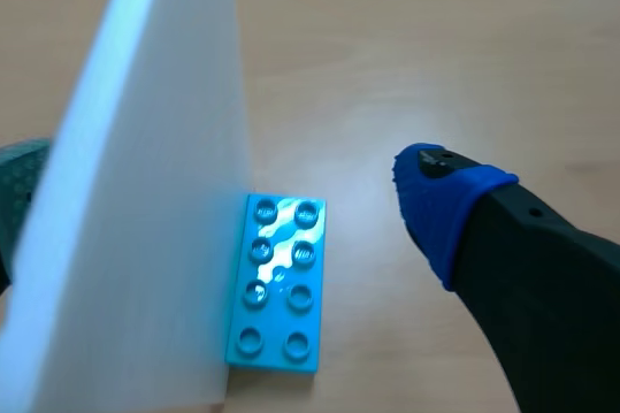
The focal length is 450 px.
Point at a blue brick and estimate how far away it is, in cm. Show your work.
Location: (275, 283)
Edge pixels: (271, 369), (285, 197)
Span in the image = √((285 − 271)² + (369 − 197)²) = 173 px
True span ≈ 6.6 cm
Depth = focal length × true span ÷ span in the image = 450 × 6.6 ÷ 173 = 17.2 cm
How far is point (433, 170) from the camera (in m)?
0.106
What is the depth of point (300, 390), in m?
0.177
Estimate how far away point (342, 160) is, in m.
0.234
